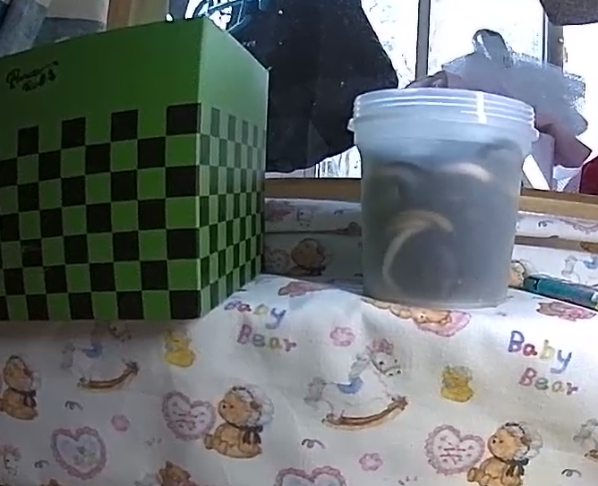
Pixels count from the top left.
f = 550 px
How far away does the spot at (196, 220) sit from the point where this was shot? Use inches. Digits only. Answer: 9.0
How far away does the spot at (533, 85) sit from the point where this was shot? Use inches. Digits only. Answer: 17.1
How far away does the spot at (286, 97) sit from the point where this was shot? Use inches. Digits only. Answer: 25.9
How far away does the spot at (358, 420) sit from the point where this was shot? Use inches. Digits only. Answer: 9.7
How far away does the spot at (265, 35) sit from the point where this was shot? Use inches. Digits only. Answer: 27.1
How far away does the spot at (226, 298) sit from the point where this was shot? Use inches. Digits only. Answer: 10.7
